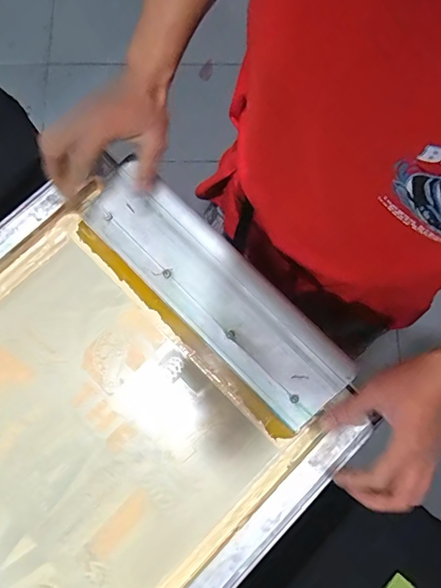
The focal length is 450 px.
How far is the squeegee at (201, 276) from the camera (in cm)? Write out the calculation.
Edges: (100, 161), (334, 397)
Actual size: about 37.7 cm
Size in pixels = sqrt((334 - 100)^2 + (397 - 161)^2) = 332 px
Distance from the camera = focal length * actual size / size in pixels = 450 * 37.7 / 332 = 51.1 cm
